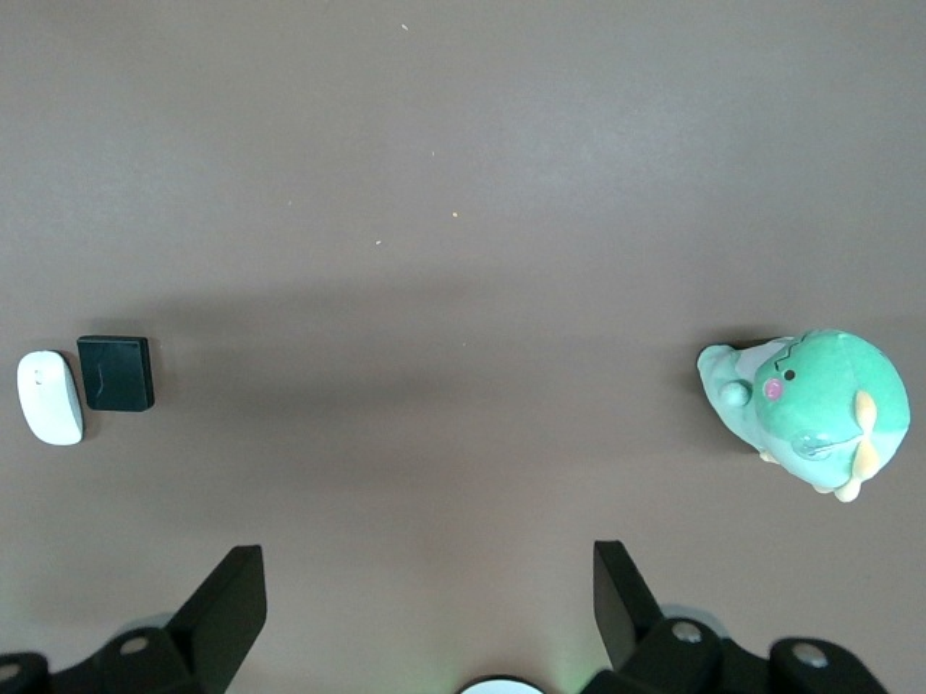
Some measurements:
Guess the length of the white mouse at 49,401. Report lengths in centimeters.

11.1 cm

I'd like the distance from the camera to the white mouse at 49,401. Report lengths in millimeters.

623 mm

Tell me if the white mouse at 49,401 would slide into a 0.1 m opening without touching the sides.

yes

